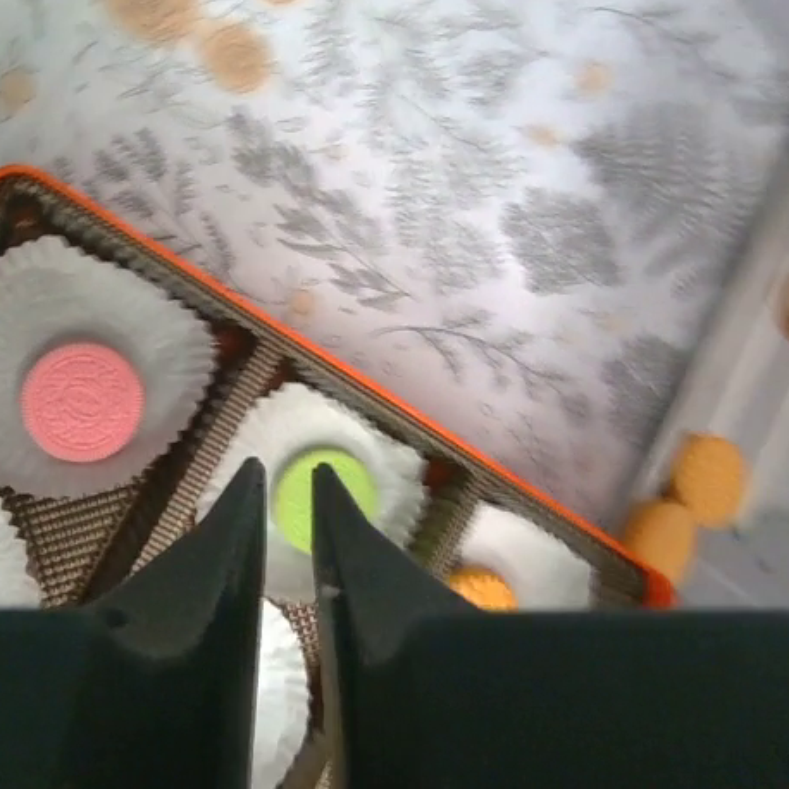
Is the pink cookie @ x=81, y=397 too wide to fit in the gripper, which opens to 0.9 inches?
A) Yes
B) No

A

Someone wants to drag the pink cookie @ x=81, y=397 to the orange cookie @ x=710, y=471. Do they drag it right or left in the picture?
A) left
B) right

B

